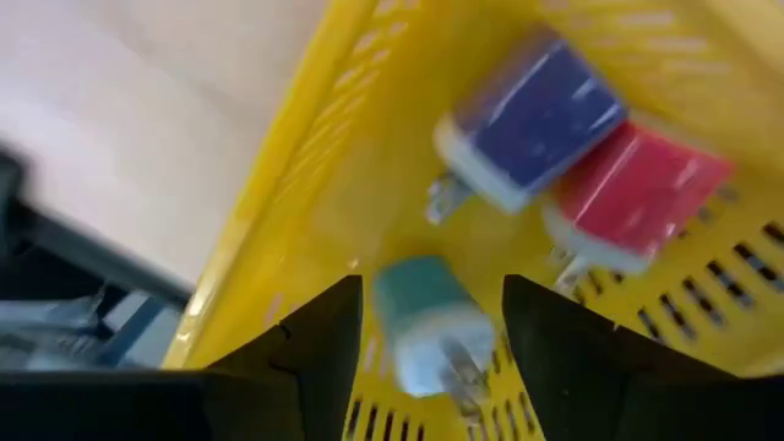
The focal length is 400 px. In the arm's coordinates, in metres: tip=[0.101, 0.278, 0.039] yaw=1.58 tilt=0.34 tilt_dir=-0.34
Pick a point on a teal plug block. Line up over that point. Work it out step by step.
Teal plug block: at (423, 321)
Going straight down, the gripper lands at: (436, 223)
Offset right in the image ≈ -0.001 m
Offset up in the image ≈ -0.010 m
Image right, in the arm's axes = (cos(yaw), sin(yaw)) = (cos(1.58), sin(1.58)) = (-0.009, 1.000)
Image up, in the arm's axes = (-sin(yaw), cos(yaw)) = (-1.000, -0.009)
Move = offset right × image right + offset up × image up = -0.001 × (-0.009, 1.000) + (-0.010) × (-1.000, -0.009) = (0.010, -0.001) m
Target = tip + move = (0.101, 0.278) + (0.010, -0.001) = (0.111, 0.277) m
Length of the move = √(0.010² + (-0.001)²) = 0.010 m
Lined up before the move (within 0.02 m)? 0.010 < 0.02, so yes
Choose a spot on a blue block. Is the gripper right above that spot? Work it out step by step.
Blue block: at (533, 116)
Going straight down, the gripper lands at: (436, 223)
Offset right in the image ≈ 0.017 m
Offset up in the image ≈ 0.050 m
Image right, in the arm's axes = (cos(yaw), sin(yaw)) = (cos(1.58), sin(1.58)) = (-0.009, 1.000)
Image up, in the arm's axes = (-sin(yaw), cos(yaw)) = (-1.000, -0.009)
Move = offset right × image right + offset up × image up = 0.017 × (-0.009, 1.000) + 0.050 × (-1.000, -0.009) = (-0.050, 0.017) m
Target = tip + move = (0.101, 0.278) + (-0.050, 0.017) = (0.051, 0.295) m
Length of the move = √((-0.050)² + 0.017²) = 0.053 m
Lined up (within 0.02 m)? 0.053 ≥ 0.02, so no
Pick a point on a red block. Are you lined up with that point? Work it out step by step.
Red block: at (637, 189)
Going straight down, the gripper lands at: (436, 223)
Offset right in the image ≈ 0.044 m
Offset up in the image ≈ 0.033 m
Image right, in the arm's axes = (cos(yaw), sin(yaw)) = (cos(1.58), sin(1.58)) = (-0.009, 1.000)
Image up, in the arm's axes = (-sin(yaw), cos(yaw)) = (-1.000, -0.009)
Move = offset right × image right + offset up × image up = 0.044 × (-0.009, 1.000) + 0.033 × (-1.000, -0.009) = (-0.033, 0.044) m
Target = tip + move = (0.101, 0.278) + (-0.033, 0.044) = (0.068, 0.322) m
Length of the move = √((-0.033)² + 0.044²) = 0.055 m
Lined up (within 0.02 m)? 0.055 ≥ 0.02, so no
